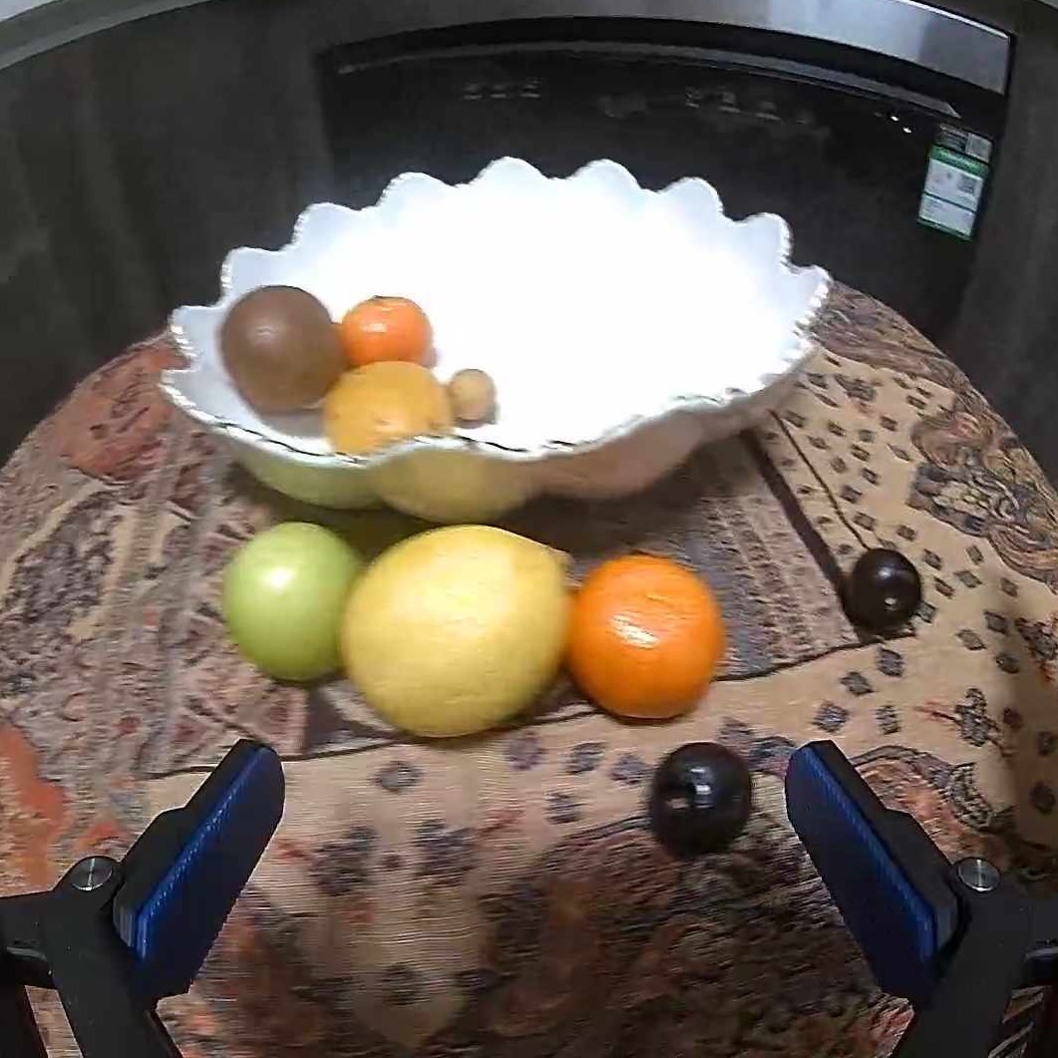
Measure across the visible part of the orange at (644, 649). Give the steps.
Actual size ~ 4.5 cm
Endpoints: (638, 720), (654, 556)
Apparent size = sqrt((654 - 638)**2 + (720 - 556)**2) = 165 px
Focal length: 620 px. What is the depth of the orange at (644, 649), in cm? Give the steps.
Depth = focal length * actual size / apparent size = 620 * 4.5 / 165 = 16.9 cm
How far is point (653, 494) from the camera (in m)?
0.231
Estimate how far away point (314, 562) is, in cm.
17.0
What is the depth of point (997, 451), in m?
0.236
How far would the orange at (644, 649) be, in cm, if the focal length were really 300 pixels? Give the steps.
Depth = focal length * actual size / apparent size = 300 * 4.5 / 165 = 8.2 cm
